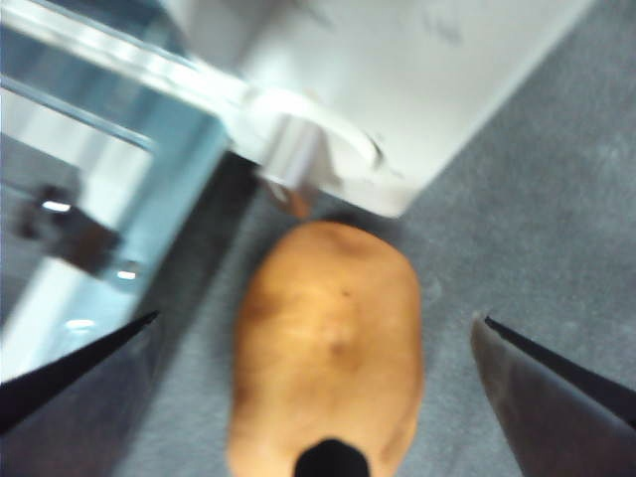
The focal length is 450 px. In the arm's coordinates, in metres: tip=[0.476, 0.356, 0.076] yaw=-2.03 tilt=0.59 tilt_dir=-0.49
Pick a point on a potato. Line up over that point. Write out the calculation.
Potato: pixel (328, 348)
Spot straight below the gripper: (325, 323)
Error right in the image ≈ 0.001 m
Error up in the image ≈ -0.007 m
Image right, in the arm's axes = (cos(yaw), sin(yaw)) = (cos(-2.03), sin(-2.03)) = (-0.443, -0.896)
Image up, in the arm's axes = (-sin(yaw), cos(yaw)) = (0.896, -0.443)
Move = error right * image right + error up * image up = 0.001 * (-0.443, -0.896) + (-0.007) * (0.896, -0.443) = (-0.007, 0.002) m
Target = tip + move = (0.476, 0.356) + (-0.007, 0.002) = (0.469, 0.358) m
Length of the move = sqrt((-0.007)^2 + 0.002^2) = 0.007 m
Lined up before the move (within 0.02 m)? 0.007 < 0.02, so yes
